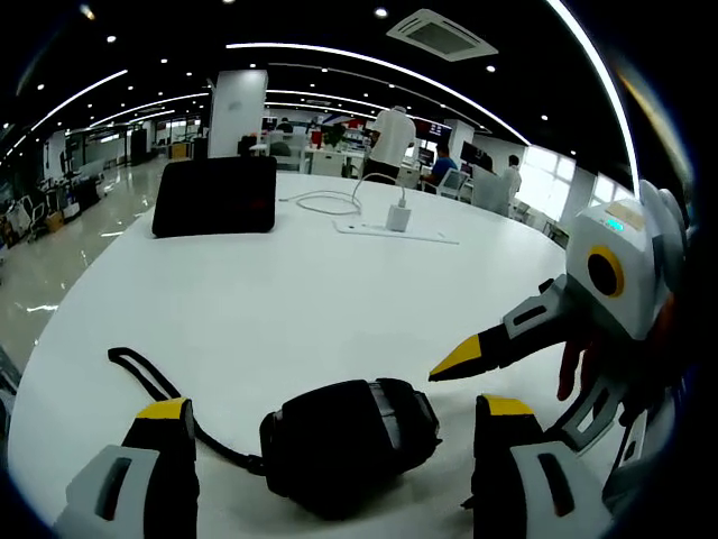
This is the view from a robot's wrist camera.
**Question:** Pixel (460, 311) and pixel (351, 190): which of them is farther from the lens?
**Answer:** pixel (351, 190)

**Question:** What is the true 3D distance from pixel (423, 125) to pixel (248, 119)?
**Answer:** 362.4 cm

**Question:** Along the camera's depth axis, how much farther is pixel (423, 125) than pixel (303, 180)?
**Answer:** 251.5 cm

